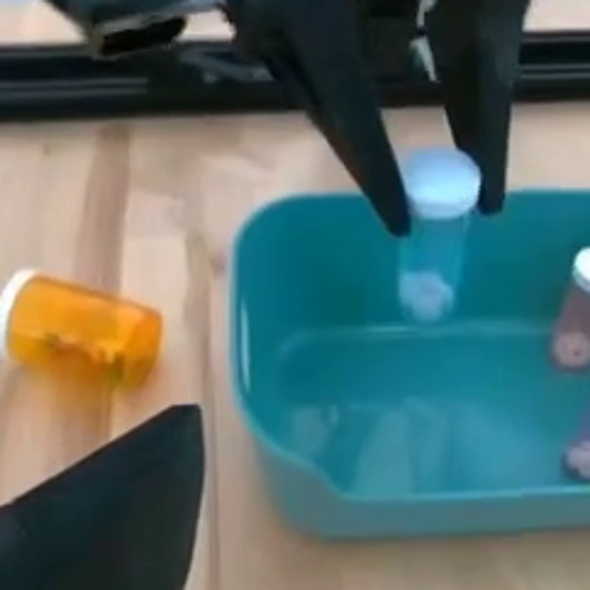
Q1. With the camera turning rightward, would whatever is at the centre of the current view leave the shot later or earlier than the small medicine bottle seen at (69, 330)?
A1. later

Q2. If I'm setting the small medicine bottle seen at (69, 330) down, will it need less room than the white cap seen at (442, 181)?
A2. no

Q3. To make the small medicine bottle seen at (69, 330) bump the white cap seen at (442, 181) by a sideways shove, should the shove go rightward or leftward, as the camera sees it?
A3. rightward

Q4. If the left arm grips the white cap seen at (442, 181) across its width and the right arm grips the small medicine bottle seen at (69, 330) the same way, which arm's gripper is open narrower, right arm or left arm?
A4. left arm

